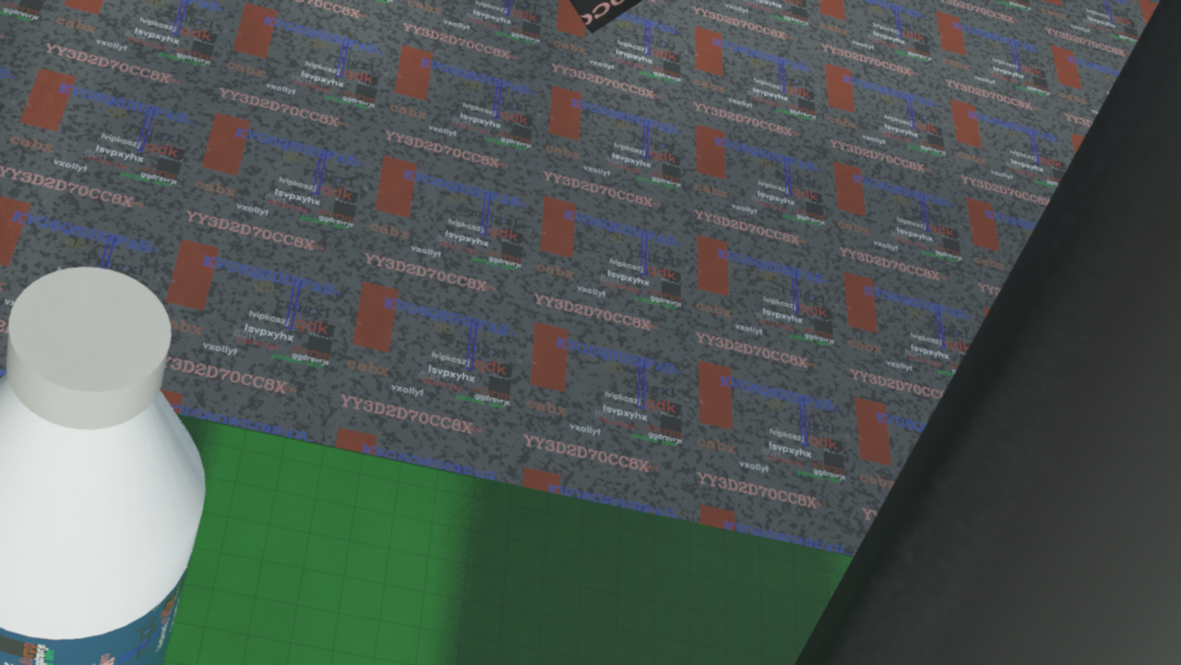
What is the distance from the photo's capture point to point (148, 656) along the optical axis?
0.378 meters

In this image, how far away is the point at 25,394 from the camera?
303 mm

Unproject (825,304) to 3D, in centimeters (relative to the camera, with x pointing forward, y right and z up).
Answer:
(173.5, 25.7, 3.1)

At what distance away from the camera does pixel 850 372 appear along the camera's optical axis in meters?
1.685

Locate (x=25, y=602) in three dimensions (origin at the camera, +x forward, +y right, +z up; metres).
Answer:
(0.332, -0.118, -0.057)

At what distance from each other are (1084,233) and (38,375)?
19.3 cm

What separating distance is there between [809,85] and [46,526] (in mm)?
1719

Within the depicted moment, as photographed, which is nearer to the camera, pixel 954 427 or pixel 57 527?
pixel 954 427

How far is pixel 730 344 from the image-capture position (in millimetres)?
1653

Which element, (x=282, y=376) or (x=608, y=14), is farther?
(x=282, y=376)

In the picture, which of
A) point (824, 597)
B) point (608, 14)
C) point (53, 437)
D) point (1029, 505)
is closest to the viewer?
point (1029, 505)

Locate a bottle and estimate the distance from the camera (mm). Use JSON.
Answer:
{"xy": [91, 477], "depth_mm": 318}

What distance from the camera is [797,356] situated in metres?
1.674

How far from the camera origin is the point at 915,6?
2139 mm

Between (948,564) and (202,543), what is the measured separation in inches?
12.88

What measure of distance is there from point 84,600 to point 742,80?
1658mm

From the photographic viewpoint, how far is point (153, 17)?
1.675 meters

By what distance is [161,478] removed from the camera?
332mm
